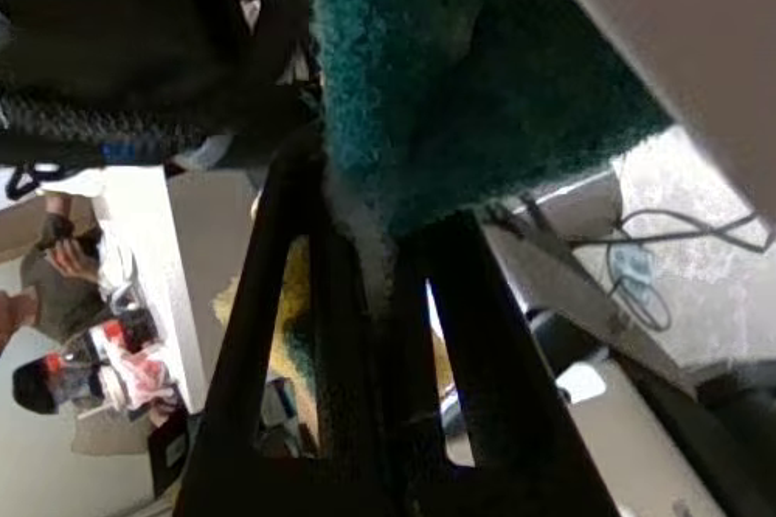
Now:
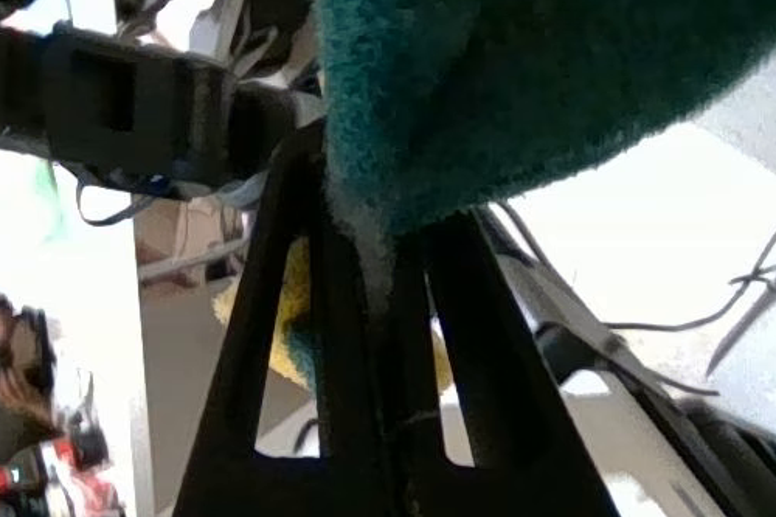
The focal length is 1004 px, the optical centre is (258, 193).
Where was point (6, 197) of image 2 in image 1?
hidden
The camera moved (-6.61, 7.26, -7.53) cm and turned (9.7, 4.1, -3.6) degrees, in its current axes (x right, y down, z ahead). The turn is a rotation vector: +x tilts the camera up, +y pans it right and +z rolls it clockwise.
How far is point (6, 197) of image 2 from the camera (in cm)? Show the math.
Same point in image 1: hidden, so can't triangulate
Depth ≈ 177.0 cm
